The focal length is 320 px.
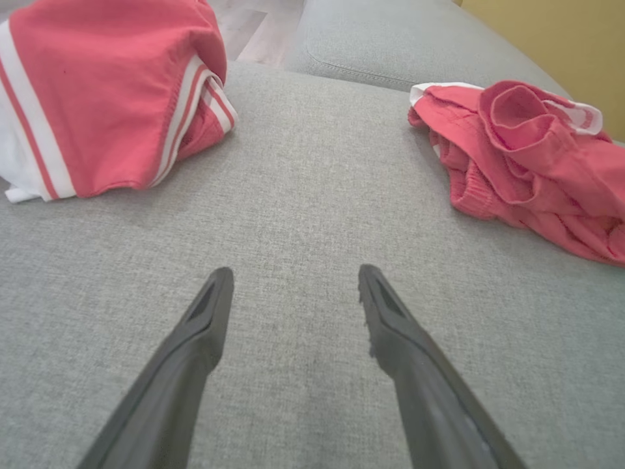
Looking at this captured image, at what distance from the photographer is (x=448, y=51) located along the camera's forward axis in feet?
1.947

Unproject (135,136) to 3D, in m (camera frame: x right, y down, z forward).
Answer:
(-0.091, -0.051, 0.160)

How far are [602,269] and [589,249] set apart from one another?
0.014m

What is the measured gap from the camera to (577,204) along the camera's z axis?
0.635ft

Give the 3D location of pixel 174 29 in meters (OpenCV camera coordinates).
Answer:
(-0.078, -0.116, 0.178)

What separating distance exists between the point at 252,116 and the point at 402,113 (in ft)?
0.478

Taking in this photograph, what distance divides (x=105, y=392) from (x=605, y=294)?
260mm

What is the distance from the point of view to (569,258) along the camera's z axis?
0.199 m

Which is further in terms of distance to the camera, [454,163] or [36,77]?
[454,163]

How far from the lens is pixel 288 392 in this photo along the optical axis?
125 millimetres

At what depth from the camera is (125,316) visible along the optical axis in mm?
132

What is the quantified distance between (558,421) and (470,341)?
4.7cm

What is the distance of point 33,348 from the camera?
11.8cm

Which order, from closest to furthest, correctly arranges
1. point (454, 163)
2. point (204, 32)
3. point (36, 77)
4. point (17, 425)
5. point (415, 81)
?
point (17, 425), point (36, 77), point (204, 32), point (454, 163), point (415, 81)

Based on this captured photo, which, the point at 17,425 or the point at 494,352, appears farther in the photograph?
the point at 494,352

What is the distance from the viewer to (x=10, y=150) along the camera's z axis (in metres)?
0.149

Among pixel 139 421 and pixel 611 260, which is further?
pixel 611 260

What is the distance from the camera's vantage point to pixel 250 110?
26.7cm

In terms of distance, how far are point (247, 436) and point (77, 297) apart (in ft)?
0.315

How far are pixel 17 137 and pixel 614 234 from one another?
0.333 metres

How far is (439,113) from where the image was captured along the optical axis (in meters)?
0.237

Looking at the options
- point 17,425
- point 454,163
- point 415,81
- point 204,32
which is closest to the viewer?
point 17,425

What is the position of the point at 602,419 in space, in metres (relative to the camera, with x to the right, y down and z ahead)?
(0.131, 0.083, 0.139)
